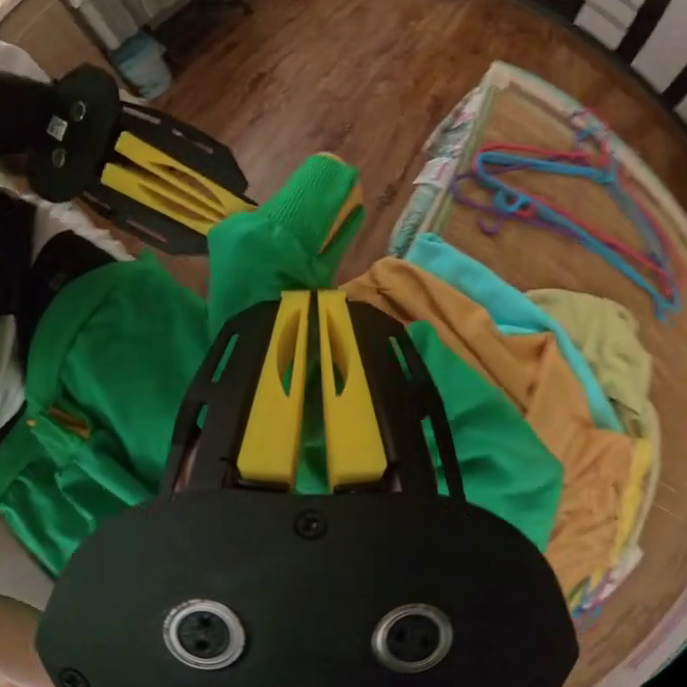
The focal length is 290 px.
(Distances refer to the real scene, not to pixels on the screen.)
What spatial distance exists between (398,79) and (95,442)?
5.239ft

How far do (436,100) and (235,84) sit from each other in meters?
0.976

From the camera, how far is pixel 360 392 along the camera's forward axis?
8.0 cm

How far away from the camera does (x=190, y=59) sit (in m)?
0.970

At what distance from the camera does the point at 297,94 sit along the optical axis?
3.205 feet

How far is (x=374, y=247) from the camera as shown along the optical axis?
99.3cm

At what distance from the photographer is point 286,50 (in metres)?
0.976

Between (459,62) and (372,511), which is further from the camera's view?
(459,62)

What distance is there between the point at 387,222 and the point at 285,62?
3.368 feet

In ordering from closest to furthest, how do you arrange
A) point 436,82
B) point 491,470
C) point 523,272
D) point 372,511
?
point 372,511 → point 491,470 → point 523,272 → point 436,82

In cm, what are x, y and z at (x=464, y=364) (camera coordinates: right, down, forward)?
(9.7, 1.9, 22.7)

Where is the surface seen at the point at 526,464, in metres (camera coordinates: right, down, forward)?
(0.147, 0.101, 0.204)

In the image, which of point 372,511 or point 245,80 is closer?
point 372,511

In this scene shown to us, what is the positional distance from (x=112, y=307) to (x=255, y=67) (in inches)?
59.85

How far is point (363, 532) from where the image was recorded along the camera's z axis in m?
0.049

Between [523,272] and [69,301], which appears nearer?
[69,301]

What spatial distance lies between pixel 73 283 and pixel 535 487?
52.2 cm

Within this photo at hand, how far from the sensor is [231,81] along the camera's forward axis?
3.203 feet

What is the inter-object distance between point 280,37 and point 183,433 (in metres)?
1.911

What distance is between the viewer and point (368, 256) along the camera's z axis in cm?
99.1

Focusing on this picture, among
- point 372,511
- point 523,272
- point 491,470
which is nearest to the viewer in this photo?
point 372,511

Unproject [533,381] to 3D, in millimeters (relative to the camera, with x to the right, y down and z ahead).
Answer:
(209, 49, 288)

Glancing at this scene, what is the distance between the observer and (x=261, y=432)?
0.225 ft
